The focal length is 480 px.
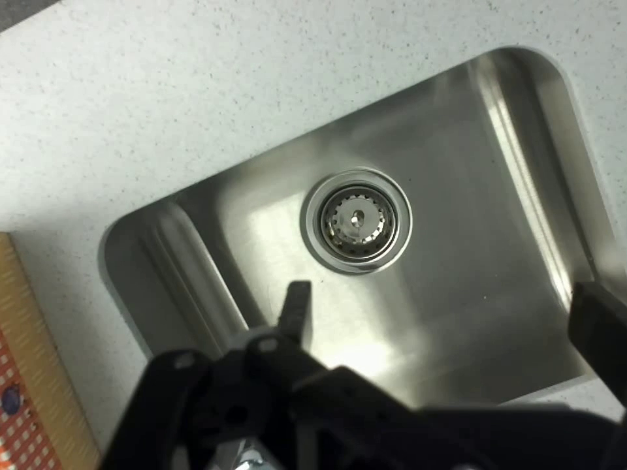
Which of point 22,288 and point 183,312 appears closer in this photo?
point 22,288

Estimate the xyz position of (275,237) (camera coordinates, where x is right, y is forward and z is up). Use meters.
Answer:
(-0.041, 0.530, -0.003)

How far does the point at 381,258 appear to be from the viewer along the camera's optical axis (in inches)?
20.78

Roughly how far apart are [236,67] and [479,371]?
39.6 cm

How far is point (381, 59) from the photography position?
32.9cm

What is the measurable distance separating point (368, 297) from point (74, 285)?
289 mm

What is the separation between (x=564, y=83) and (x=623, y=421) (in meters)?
0.304

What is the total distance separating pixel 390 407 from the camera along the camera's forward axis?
0.087 metres

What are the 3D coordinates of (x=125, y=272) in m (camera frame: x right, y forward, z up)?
(-0.166, 0.438, -0.033)

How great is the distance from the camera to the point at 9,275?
380 mm

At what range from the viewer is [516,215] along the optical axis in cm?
48.3

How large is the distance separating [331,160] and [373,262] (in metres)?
0.121

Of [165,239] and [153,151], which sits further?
[165,239]

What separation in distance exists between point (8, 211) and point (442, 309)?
415 millimetres

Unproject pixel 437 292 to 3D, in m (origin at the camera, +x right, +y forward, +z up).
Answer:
(0.138, 0.522, -0.063)

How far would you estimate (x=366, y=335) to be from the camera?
543 mm

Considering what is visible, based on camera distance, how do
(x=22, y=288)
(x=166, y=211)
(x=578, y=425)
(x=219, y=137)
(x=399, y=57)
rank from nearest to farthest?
(x=578, y=425)
(x=399, y=57)
(x=219, y=137)
(x=22, y=288)
(x=166, y=211)

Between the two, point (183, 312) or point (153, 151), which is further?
point (183, 312)

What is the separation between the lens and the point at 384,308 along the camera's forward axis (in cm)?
53.5

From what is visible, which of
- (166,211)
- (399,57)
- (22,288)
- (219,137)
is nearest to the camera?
(399,57)

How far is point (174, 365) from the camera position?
10.7 centimetres

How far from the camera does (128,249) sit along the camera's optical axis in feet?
1.512

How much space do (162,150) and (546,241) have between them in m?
0.375
